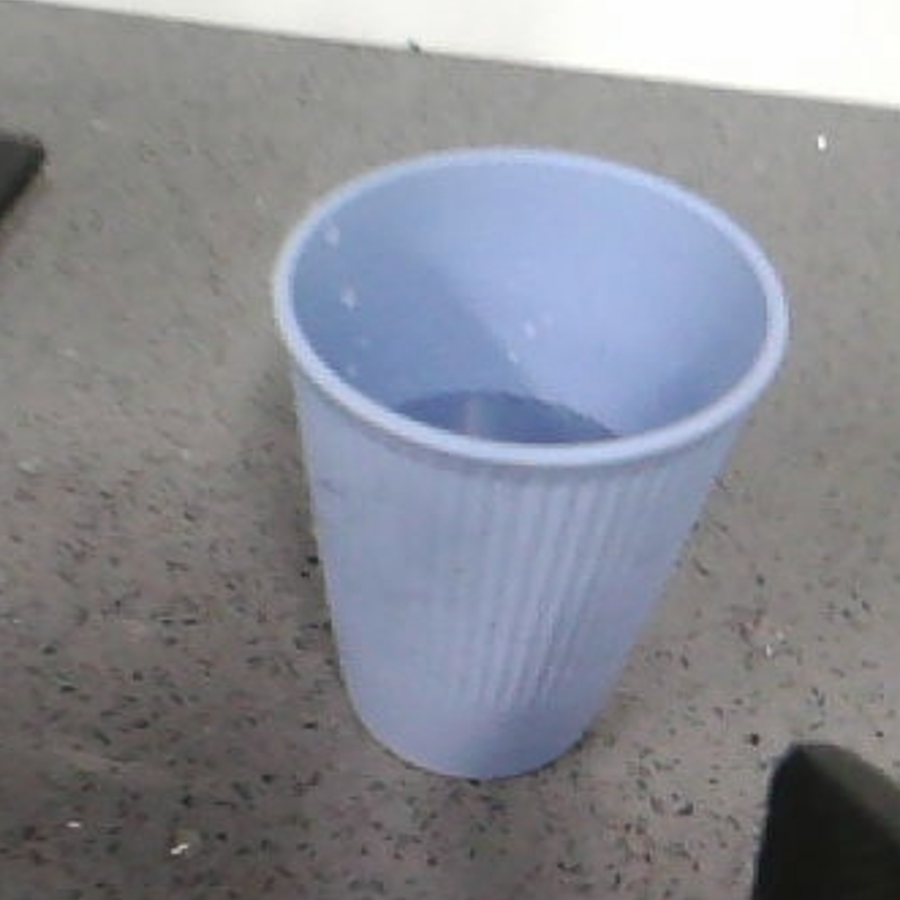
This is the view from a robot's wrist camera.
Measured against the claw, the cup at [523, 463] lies right.
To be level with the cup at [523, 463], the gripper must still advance 3.1 in.
